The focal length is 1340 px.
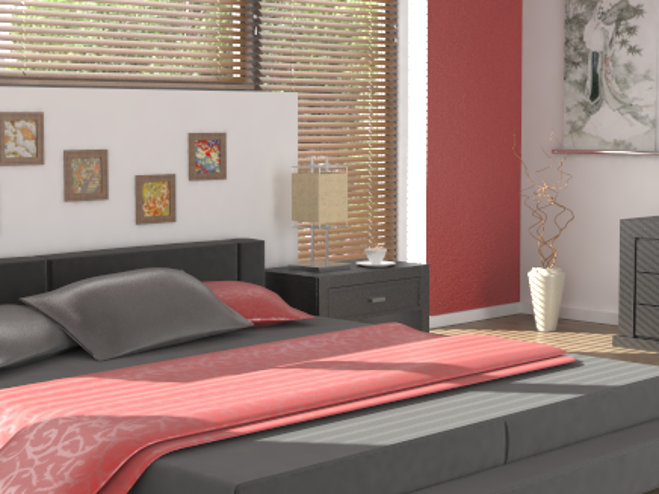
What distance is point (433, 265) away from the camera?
693cm

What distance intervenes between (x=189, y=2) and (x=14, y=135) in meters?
1.31

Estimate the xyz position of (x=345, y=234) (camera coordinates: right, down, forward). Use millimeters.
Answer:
(80, -62, 6726)

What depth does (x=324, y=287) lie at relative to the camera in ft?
18.4

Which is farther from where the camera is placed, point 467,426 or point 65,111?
point 65,111

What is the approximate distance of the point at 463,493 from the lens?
3.22 metres

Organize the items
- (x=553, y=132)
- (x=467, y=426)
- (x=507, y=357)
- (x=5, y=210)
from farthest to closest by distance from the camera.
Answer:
(x=553, y=132), (x=5, y=210), (x=507, y=357), (x=467, y=426)

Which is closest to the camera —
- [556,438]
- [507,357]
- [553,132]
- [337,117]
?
[556,438]

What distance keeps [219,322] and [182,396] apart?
3.96 feet

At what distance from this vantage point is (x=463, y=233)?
7085 millimetres

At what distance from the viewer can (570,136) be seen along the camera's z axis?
714 cm

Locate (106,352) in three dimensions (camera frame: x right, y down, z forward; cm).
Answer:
(-72, 34, 433)

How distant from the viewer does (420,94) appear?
22.4ft

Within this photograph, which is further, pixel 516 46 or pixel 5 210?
pixel 516 46

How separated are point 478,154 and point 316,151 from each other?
3.41 ft

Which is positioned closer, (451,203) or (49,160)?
(49,160)

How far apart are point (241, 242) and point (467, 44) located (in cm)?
206

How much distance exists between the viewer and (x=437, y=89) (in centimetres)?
686

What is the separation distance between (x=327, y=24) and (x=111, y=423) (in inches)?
144

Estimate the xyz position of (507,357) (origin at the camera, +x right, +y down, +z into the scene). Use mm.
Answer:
(543, 337, 4103)

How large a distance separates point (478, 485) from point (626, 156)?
396cm

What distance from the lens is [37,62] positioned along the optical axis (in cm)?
540

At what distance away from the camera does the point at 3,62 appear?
208 inches
